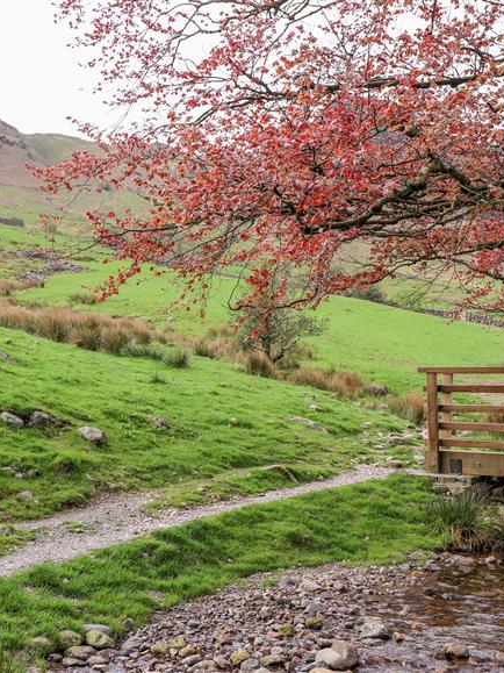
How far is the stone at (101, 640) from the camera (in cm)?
718.4
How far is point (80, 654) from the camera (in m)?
6.918
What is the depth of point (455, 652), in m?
7.023
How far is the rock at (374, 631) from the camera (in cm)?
759.4
